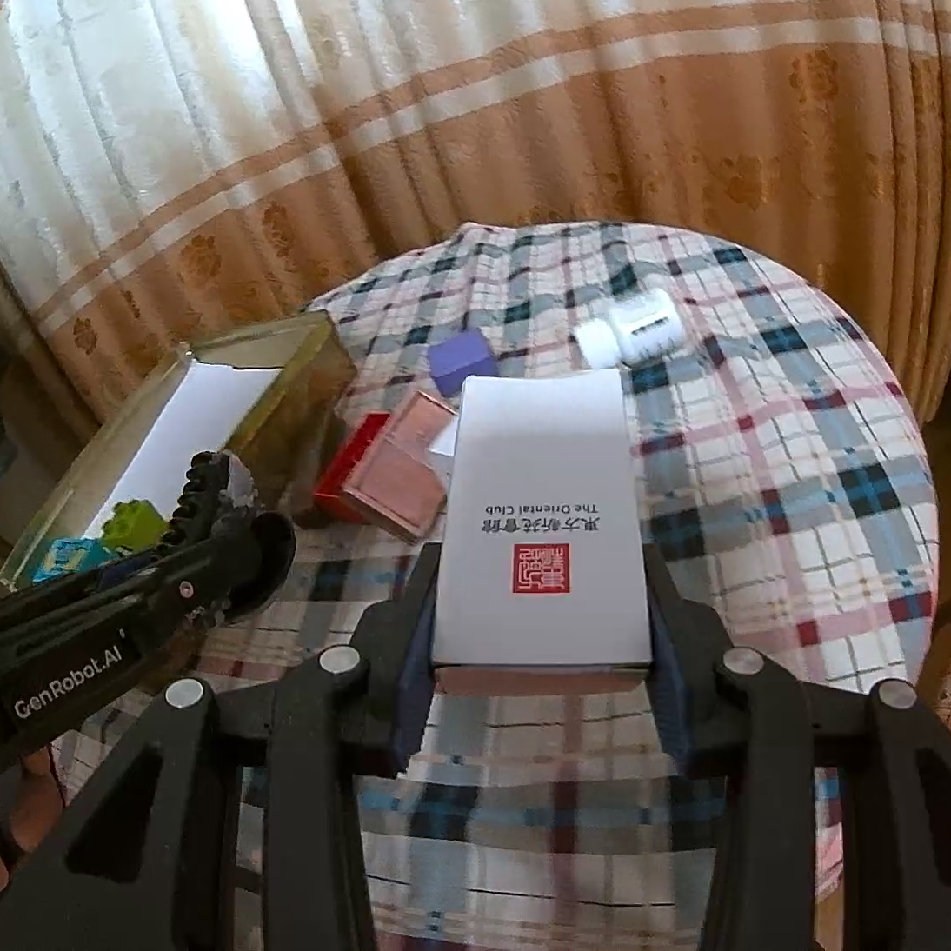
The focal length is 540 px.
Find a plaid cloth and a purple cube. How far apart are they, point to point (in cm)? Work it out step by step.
Plaid cloth: pixel (542, 819), depth ≈ 12.7 cm
Purple cube: pixel (465, 356), depth ≈ 32.1 cm
Offset across the image ≈ 16.3 cm
Depth offset = 32.1 - 12.7 = 19.4 cm
Distance = √(offset across the image² + depth offset²) = √(16.3² + 19.4²) = 25.3 cm
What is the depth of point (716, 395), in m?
0.25
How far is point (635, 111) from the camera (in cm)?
54.9
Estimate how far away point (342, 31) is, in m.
0.50
